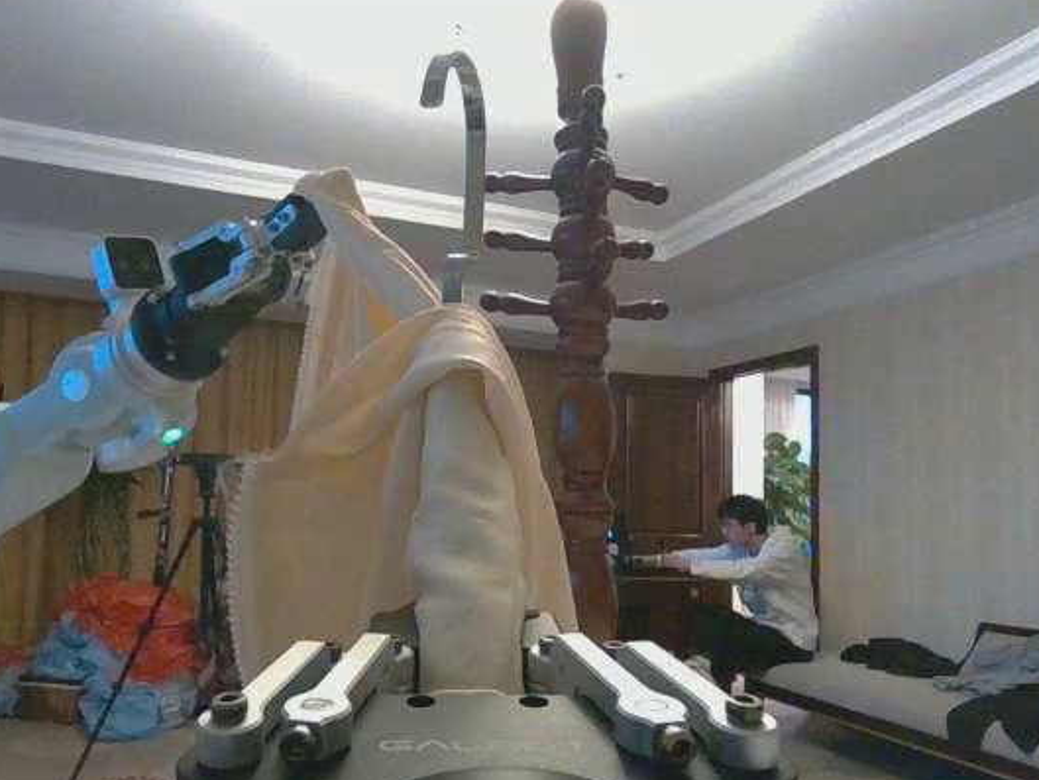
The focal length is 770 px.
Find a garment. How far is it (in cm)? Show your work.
Location: (772, 578)
Endpoints: (745, 603), (794, 535)
Size in pixels = √((794 − 745)² + (603 − 535)²) = 84 px
Physical size ≈ 41.3 cm
Depth = focal length × physical size ÷ size in pixels = 770 × 41.3 ÷ 84 = 378.6 cm
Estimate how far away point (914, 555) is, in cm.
386.2
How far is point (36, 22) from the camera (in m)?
2.498
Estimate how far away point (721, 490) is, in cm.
519.3
